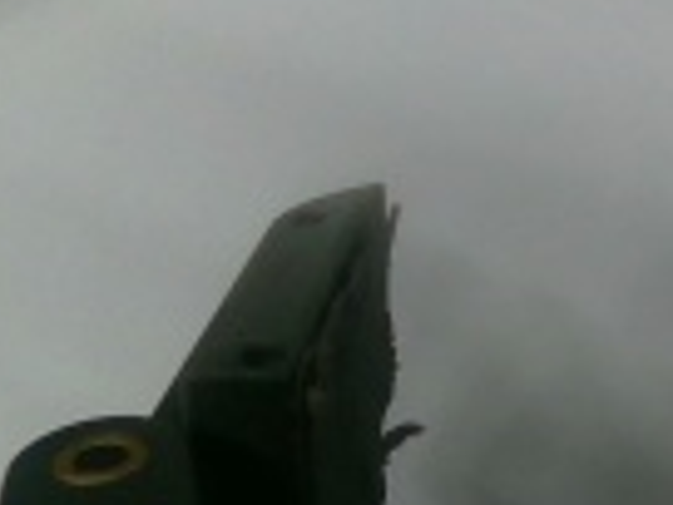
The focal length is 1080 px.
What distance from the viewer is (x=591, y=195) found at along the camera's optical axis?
0.442 feet

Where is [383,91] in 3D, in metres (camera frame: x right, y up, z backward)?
(0.007, 0.022, -0.147)

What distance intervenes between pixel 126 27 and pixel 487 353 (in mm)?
72

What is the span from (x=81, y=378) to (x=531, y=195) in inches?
2.33

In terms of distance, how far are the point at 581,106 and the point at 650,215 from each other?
19mm

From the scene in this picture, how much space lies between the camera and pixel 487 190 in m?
0.137

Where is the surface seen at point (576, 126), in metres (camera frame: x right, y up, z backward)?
(0.032, 0.017, -0.140)

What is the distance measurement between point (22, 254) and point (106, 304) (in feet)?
0.045

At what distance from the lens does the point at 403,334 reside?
0.427 feet

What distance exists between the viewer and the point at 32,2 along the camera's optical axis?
0.163 m

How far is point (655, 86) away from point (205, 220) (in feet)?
0.204

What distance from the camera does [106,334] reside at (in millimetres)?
136

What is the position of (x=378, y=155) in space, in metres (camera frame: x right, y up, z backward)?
(0.006, 0.013, -0.142)

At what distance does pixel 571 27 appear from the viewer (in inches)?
5.81

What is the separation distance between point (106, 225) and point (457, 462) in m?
0.055

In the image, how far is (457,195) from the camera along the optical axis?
13.8 centimetres

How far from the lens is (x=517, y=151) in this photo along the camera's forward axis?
5.49 inches

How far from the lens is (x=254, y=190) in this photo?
14.2 cm
